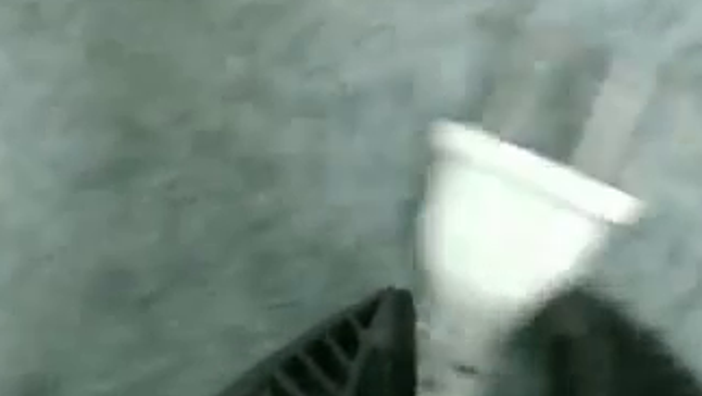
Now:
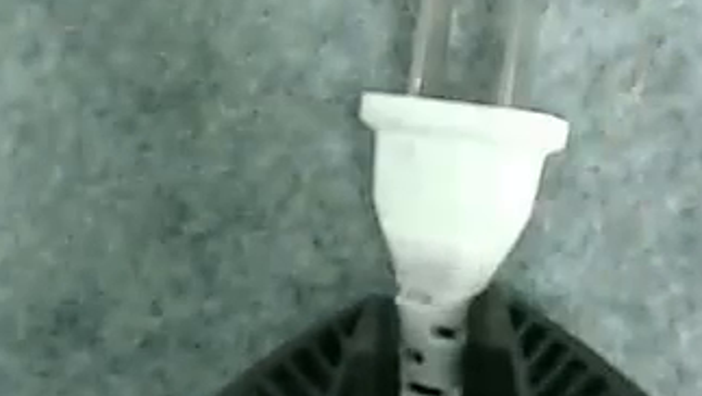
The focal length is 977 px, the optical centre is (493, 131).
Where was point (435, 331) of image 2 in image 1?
moved
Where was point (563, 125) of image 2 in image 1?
moved
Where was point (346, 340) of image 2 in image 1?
on the gripper
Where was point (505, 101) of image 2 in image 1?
moved
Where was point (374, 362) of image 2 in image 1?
on the gripper
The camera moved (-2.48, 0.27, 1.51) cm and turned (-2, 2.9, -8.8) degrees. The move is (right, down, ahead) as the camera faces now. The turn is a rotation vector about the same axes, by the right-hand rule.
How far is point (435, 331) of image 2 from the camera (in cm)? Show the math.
Same point in image 1: it moved, so can't triangulate
Depth by eye ~ 12.4 cm
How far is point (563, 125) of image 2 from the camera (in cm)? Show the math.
Same point in image 1: it moved, so can't triangulate
Depth by eye ~ 13.5 cm
